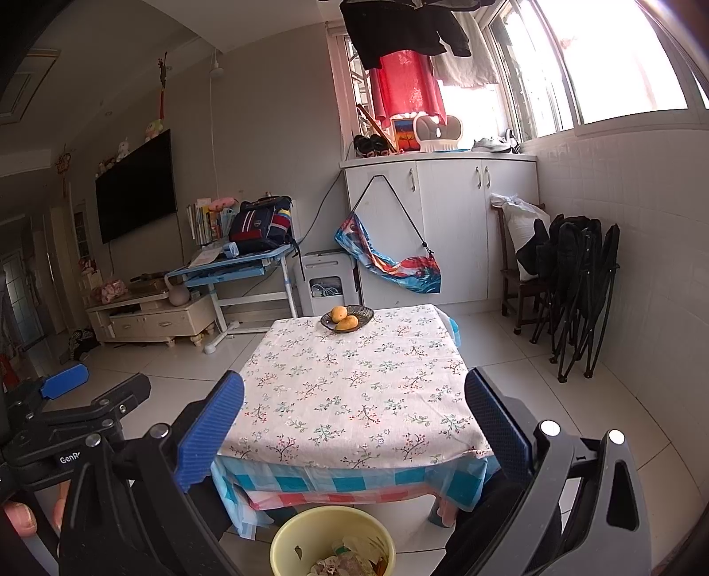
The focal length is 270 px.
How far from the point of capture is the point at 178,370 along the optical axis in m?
1.422

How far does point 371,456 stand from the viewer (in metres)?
0.359

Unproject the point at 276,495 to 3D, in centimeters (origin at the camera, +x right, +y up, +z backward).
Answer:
(-17.0, -43.1, -45.9)

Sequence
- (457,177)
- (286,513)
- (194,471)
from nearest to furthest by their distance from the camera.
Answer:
(194,471) → (286,513) → (457,177)

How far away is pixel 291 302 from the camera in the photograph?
169.6 cm

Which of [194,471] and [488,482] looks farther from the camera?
[488,482]

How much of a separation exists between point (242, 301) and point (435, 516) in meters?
1.677

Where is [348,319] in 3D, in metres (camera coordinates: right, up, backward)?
(-0.016, -0.058, -0.728)

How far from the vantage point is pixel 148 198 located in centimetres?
166.8

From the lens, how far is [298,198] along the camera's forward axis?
1693 mm

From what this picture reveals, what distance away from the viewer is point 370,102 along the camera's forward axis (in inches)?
64.40

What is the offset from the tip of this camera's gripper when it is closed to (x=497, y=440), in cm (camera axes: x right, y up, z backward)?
(5.2, -1.6, 4.9)

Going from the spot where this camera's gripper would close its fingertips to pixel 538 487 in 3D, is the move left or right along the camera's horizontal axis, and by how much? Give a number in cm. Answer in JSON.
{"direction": "right", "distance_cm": 4.7}

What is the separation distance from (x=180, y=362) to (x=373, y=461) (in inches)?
65.79

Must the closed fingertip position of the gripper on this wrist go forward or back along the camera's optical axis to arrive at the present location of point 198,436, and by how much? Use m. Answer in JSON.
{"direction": "back", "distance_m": 0.055}

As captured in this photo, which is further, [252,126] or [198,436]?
[252,126]

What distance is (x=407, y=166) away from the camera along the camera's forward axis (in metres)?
1.368

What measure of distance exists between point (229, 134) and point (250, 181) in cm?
41.2

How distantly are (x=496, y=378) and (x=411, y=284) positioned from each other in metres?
0.719

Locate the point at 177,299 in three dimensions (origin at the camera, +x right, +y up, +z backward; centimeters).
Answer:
(-124.1, -1.3, -162.3)

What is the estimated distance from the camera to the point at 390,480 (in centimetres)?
40.3

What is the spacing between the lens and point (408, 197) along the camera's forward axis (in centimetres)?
143.0

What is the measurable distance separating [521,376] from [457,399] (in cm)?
82.5

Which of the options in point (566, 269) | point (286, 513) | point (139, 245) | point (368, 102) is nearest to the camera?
point (286, 513)

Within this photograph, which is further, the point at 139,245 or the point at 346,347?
the point at 139,245

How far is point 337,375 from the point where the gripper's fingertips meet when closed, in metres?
0.436

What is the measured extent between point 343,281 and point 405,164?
778mm
